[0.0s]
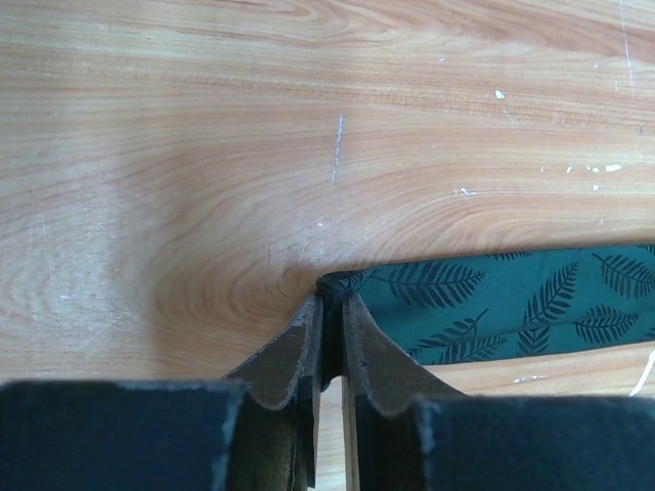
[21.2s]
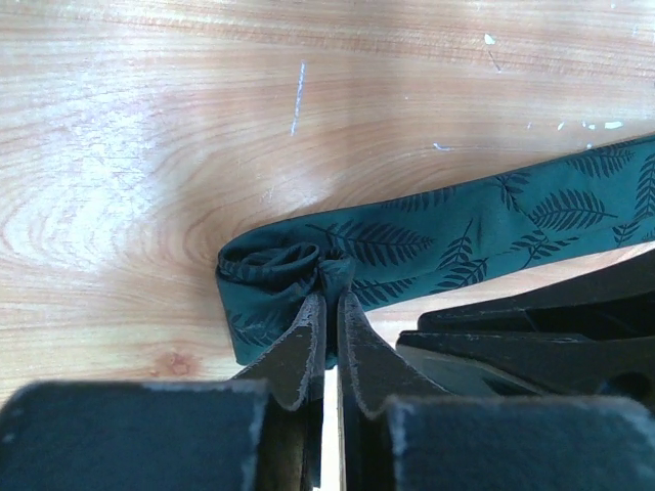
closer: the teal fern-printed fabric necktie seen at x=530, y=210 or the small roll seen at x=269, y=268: The small roll.
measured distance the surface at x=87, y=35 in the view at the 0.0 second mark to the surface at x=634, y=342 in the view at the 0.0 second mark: 25.8 cm.
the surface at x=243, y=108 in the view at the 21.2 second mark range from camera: 14.0 cm.
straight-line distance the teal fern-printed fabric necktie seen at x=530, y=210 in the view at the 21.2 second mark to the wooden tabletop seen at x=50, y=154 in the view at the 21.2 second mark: 16.6 cm.
